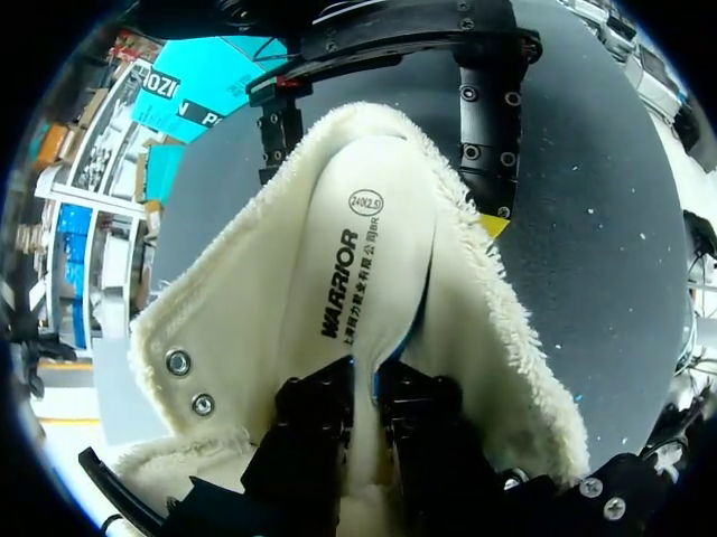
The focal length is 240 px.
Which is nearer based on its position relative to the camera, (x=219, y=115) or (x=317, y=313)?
(x=317, y=313)

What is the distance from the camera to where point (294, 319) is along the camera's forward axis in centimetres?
9.5

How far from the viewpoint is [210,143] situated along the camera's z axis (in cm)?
25.2

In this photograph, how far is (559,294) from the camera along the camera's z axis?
0.084 m

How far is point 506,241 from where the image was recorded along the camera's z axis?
0.320ft

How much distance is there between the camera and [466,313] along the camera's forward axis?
2.82 inches

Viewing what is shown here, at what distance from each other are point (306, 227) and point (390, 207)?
36mm

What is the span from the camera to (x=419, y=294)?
8.8cm

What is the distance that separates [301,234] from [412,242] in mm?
45

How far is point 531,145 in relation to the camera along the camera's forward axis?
0.092m

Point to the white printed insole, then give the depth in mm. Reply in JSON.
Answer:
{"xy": [364, 241], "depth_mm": 93}

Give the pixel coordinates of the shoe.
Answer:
(224, 323)

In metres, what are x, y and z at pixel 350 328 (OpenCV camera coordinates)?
(-0.006, 0.022, 0.094)

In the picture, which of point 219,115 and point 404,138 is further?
point 219,115

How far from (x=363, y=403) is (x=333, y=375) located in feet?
0.064

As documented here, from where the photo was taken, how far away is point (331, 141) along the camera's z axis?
0.292ft

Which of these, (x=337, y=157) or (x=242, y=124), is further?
(x=242, y=124)

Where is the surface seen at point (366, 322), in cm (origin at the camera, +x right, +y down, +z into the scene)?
(0.1, 1.9, 9.3)

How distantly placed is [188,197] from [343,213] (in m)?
0.304
